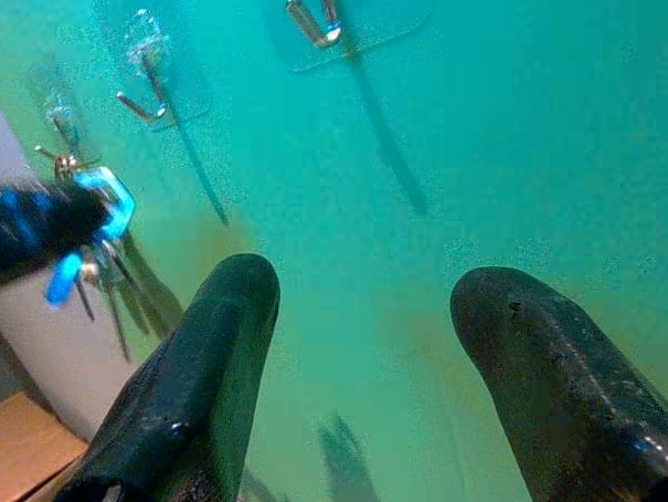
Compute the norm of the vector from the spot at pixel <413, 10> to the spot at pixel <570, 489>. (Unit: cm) roughly 10.2 cm
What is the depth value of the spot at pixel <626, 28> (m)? roughly 0.083 m
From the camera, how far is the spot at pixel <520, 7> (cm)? roughly 9.2 cm
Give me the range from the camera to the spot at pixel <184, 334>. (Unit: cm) roughly 7.0 cm
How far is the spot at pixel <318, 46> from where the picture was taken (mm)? roughly 125 mm
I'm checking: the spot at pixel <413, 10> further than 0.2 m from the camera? no
